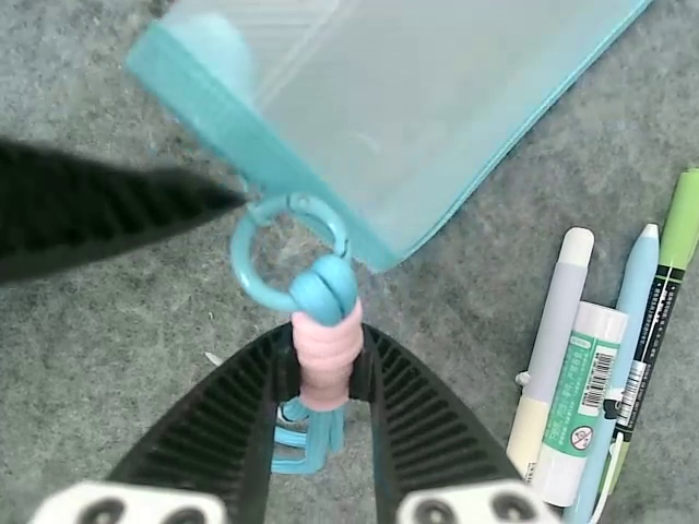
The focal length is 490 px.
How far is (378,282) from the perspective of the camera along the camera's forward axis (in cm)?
19.8

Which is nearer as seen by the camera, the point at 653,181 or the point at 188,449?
the point at 188,449

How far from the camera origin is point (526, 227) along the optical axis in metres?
0.20

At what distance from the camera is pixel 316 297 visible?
108 millimetres

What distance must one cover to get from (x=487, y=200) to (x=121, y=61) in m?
0.15

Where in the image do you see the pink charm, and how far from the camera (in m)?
(329,349), 0.118 m

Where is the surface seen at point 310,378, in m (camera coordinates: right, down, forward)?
(-0.012, 0.029, 0.124)

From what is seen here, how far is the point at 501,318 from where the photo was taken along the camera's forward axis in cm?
20.5

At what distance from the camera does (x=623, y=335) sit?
0.650 feet

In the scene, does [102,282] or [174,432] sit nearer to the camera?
[174,432]

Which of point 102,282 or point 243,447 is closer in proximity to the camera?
point 243,447

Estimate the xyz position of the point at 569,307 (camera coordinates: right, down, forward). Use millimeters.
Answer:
(84, 18, 198)

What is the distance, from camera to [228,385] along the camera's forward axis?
105mm

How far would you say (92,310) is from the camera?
0.19 meters

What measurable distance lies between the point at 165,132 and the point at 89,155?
0.03 meters

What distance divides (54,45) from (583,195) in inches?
8.32

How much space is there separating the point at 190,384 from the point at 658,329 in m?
0.19

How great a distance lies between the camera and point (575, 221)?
8.05 inches
